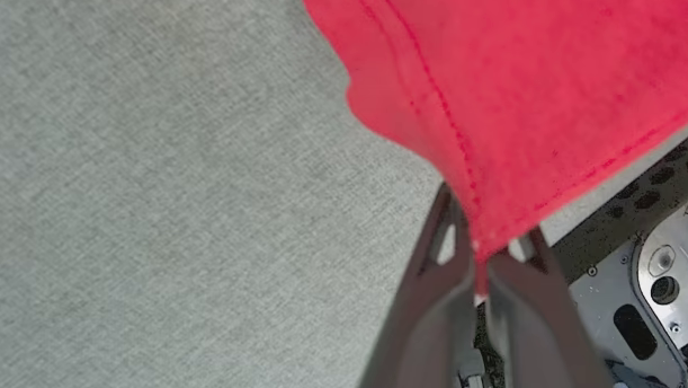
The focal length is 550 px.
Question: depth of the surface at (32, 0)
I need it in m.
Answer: Approximately 0.154 metres.

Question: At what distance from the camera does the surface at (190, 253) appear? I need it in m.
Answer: Estimated at 0.179 metres.

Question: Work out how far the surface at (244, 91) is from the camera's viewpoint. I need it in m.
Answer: 0.165 metres, roughly.

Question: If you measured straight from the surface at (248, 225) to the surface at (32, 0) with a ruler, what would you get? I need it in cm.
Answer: They're about 8.1 centimetres apart.

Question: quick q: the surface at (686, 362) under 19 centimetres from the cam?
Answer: Nope.

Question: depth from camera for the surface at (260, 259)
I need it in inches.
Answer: I'd say 7.2 inches.

